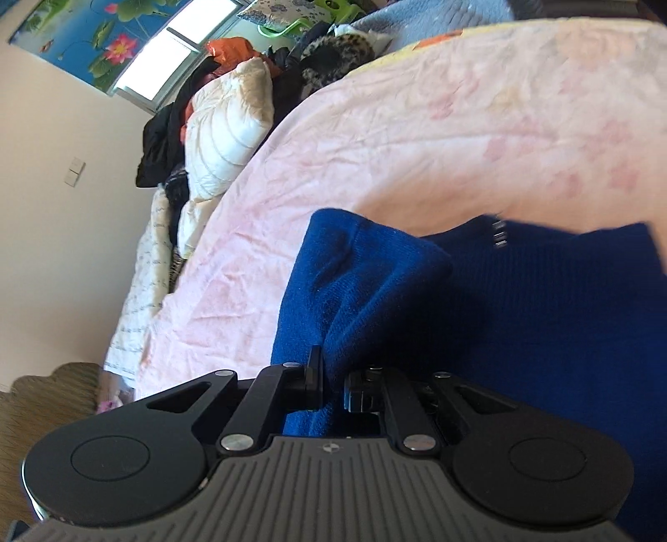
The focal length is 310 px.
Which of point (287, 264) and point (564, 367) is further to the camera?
point (287, 264)

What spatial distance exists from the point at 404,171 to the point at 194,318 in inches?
15.85

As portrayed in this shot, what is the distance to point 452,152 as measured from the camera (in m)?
0.235

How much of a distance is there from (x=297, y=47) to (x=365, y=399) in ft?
3.337

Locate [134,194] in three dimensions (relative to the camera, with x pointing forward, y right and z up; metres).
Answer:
(1.684, -1.272, 0.551)

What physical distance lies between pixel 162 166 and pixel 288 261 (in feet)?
2.621

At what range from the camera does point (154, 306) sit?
30.24 inches

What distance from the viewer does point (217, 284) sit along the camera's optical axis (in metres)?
0.464

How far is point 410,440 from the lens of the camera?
5.7cm

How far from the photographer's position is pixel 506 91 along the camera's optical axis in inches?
8.33

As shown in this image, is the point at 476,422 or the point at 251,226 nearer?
the point at 476,422

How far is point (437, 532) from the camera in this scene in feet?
0.109

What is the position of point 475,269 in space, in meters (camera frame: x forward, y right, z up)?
(0.176, 0.089, 0.006)

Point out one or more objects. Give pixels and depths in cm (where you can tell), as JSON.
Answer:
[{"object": "cream quilted pillow", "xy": [225, 138], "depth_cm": 56.7}, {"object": "blue knit garment", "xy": [367, 284]}]

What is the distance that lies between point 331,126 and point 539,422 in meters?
0.424

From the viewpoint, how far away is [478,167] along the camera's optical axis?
21.2cm

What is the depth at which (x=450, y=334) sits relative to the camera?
162mm

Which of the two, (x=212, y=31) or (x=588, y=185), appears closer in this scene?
(x=588, y=185)
